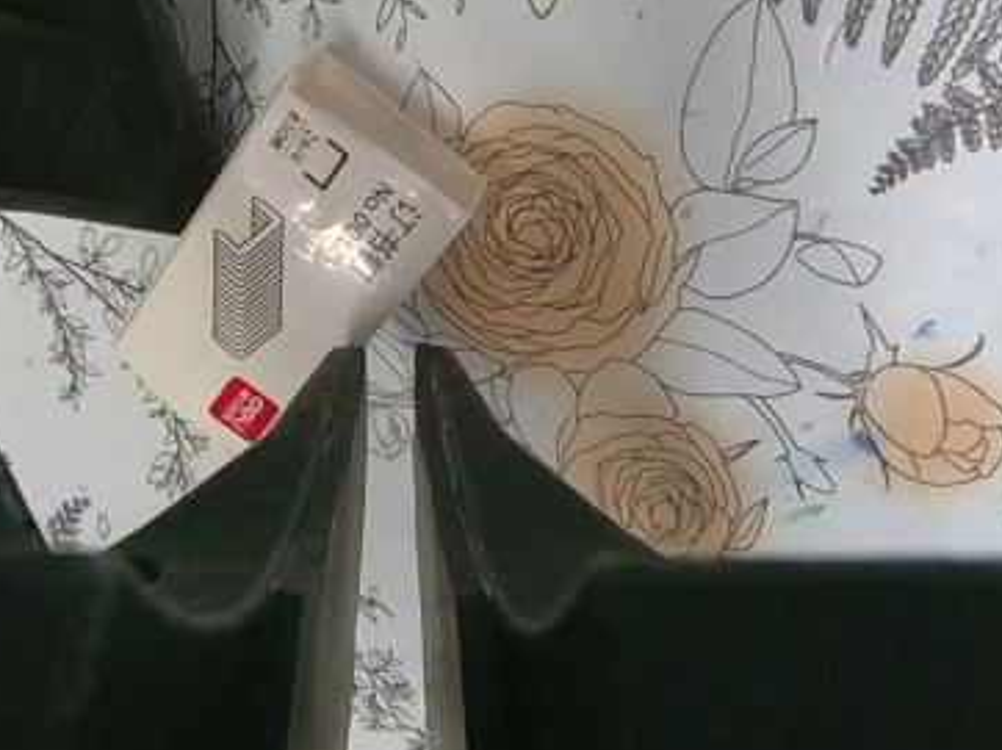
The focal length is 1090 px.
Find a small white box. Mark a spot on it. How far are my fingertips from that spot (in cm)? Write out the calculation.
Where the fingertips would meet: pixel (389, 370), depth ≈ 14.9 cm
Small white box: pixel (333, 206), depth ≈ 14.6 cm
Ahead = object depth - fingertip depth = 14.6 - 14.9 = -0.3 cm
Right of the fingertips ≈ -0.7 cm
Down from the fingertips ≈ -2.2 cm
Distance = sqrt(ahead^2 + right^2 + down^2) = sqrt((-0.3)^2 + (-0.7)^2 + (-2.2)^2) = 2.3 cm
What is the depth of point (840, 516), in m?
0.149
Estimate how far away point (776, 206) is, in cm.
14.1
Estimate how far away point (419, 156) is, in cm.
14.8
